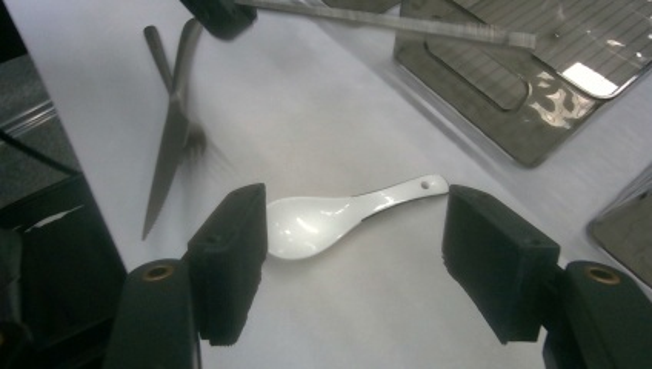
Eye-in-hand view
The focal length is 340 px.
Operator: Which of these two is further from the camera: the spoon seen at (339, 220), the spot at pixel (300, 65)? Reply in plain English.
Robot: Of the spoon seen at (339, 220) and the spot at pixel (300, 65), the one with the larger depth is the spot at pixel (300, 65).
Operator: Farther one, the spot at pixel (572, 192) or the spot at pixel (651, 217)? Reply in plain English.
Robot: Between the spot at pixel (572, 192) and the spot at pixel (651, 217), the one lying at greater depth is the spot at pixel (572, 192).
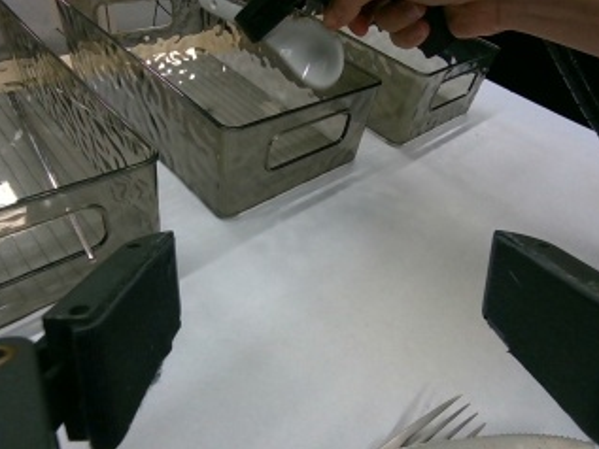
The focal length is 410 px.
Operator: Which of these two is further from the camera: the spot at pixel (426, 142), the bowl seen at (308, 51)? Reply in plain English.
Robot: Of the spot at pixel (426, 142) and the bowl seen at (308, 51), the one with the larger depth is the spot at pixel (426, 142).
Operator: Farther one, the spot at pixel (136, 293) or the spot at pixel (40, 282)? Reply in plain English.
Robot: Between the spot at pixel (136, 293) and the spot at pixel (40, 282), the one lying at greater depth is the spot at pixel (40, 282).
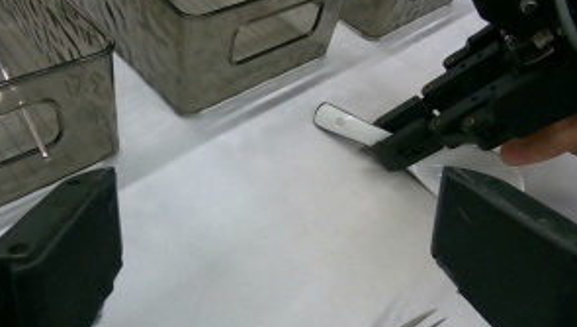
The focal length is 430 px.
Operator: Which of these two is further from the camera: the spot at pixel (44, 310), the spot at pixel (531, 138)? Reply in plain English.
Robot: Of the spot at pixel (44, 310) and the spot at pixel (531, 138), the one with the larger depth is the spot at pixel (531, 138).
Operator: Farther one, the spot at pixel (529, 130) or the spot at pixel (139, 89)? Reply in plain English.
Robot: Between the spot at pixel (529, 130) and the spot at pixel (139, 89), the one lying at greater depth is the spot at pixel (139, 89).
